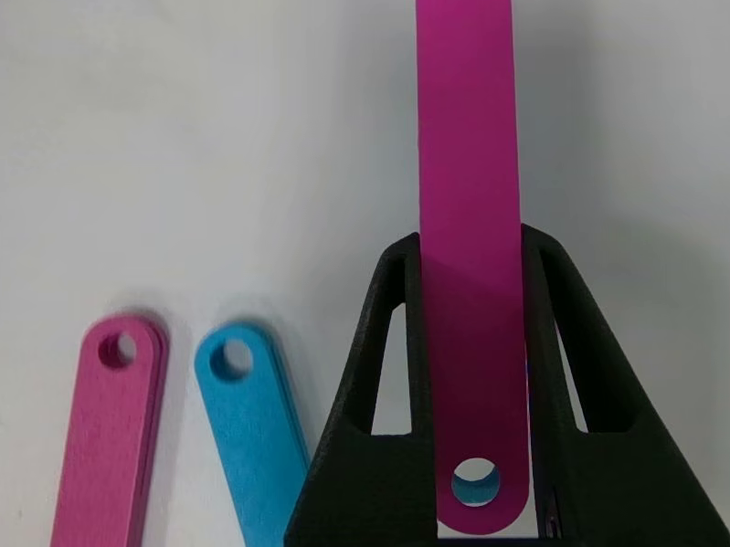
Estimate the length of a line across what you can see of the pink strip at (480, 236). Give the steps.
True size ≈ 2.0 cm
Edge pixels: (419, 239), (521, 235)
Size in pixels = √((521 - 419)² + (239 - 235)²) = 102 px
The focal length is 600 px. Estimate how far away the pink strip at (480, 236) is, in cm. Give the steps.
Distance = focal length × true size / size in pixels = 600 × 2.0 / 102 = 11.8 cm
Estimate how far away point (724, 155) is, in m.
0.15
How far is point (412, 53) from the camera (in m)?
0.15
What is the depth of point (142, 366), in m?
0.14
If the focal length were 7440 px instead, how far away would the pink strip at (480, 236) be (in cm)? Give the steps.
Distance = focal length × true size / size in pixels = 7440 × 2.0 / 102 = 145.9 cm
